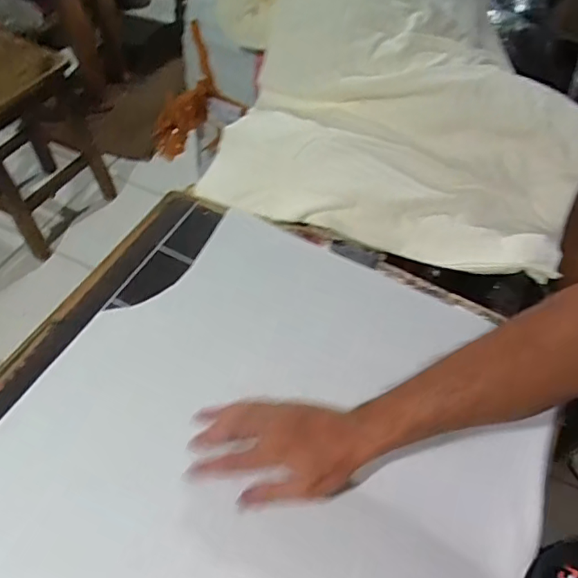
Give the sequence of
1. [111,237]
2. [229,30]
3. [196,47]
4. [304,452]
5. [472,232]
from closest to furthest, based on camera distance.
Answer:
[304,452] < [472,232] < [229,30] < [196,47] < [111,237]

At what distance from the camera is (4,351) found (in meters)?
1.49

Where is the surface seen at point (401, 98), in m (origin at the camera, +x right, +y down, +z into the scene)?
(0.185, -0.313, 0.853)

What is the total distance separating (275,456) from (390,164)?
52.7cm

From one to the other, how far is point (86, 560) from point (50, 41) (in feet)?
7.70

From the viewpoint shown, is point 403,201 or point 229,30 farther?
point 229,30

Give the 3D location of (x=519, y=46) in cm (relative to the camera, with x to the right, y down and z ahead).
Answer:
(48.0, -50.6, 108.2)

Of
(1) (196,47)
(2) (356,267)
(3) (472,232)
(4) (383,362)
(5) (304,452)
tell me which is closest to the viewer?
(5) (304,452)

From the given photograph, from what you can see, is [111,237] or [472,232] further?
[111,237]

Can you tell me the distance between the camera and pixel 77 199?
76.38 inches

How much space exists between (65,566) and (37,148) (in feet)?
5.76

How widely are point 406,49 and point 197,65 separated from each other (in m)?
0.48

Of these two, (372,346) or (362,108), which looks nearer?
(372,346)

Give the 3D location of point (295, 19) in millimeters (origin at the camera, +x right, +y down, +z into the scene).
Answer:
(10, -456, 877)

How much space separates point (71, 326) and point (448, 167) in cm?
61.2

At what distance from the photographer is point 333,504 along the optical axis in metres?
0.54

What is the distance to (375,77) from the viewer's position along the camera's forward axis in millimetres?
867

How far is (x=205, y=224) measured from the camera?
28.96 inches

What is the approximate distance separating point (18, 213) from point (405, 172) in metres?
1.18

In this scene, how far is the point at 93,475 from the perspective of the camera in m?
0.56

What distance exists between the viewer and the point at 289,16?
87.6 centimetres

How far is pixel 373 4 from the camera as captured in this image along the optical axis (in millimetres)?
844

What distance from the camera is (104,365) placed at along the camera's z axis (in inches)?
24.34
